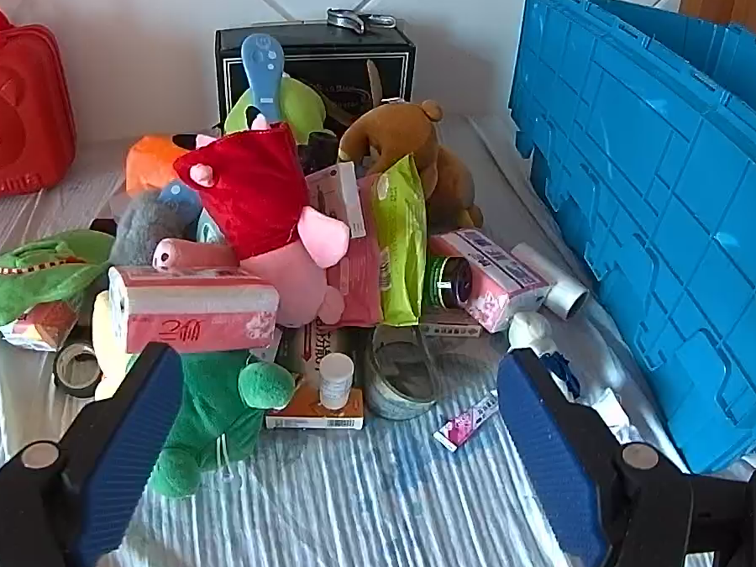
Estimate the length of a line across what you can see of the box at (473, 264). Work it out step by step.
Real size ≈ 12.0 cm
Edge pixels: (442, 234), (522, 310)
Size in the image = √((522 - 442)² + (310 - 234)²) = 110 px
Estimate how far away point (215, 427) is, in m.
0.346
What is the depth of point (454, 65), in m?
0.975
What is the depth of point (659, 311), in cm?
42.3
